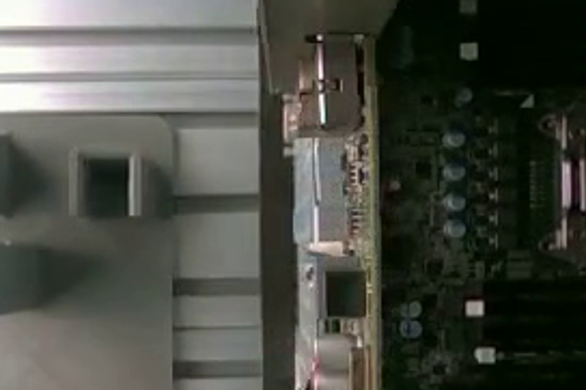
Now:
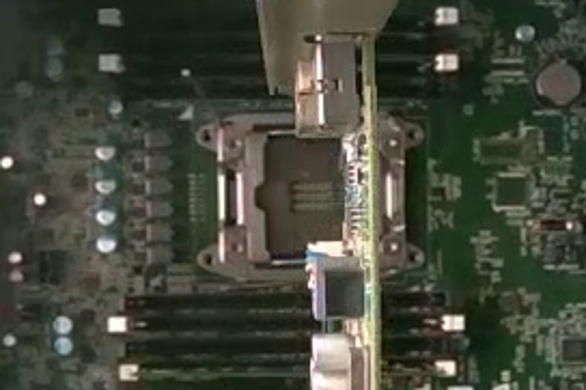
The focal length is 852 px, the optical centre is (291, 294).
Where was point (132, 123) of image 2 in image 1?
[474, 111]
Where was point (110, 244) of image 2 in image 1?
[461, 230]
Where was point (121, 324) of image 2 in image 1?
[479, 308]
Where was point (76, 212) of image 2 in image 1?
[420, 198]
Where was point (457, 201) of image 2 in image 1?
out of view
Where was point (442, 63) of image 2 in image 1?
out of view
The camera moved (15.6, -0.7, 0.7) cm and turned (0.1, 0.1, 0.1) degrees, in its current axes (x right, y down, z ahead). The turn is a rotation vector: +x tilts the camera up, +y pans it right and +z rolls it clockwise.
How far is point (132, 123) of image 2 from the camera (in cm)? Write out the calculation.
In image 1: (474, 111)
Lens distortion: small
With the camera's turn undone = (474, 111) rotated by (-0.1, -0.1, -0.1) degrees = (472, 112)
Shift in x = 472 - 132 = 340 px
Pixels from centre = 472 - 291 = 181 px
Depth = (focal length × move right - pixels from centre × move ahead) / shift = (852 × 15.6 - 181 × 0.7) / 340 = (13291.2 - 126.7) / 340 = 13164.5 / 340 = 38.7 cm
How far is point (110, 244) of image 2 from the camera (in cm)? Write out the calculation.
In image 1: (461, 230)
Lens distortion: small
With the camera's turn undone = (461, 230) rotated by (-0.1, -0.1, -0.1) degrees = (459, 231)
Shift in x = 459 - 110 = 349 px
Pixels from centre = 459 - 291 = 168 px
Depth = (focal length × move right - pixels from centre × move ahead) / shift = (852 × 15.6 - 168 × 0.7) / 349 = (13291.2 - 117.6) / 349 = 13173.6 / 349 = 37.7 cm
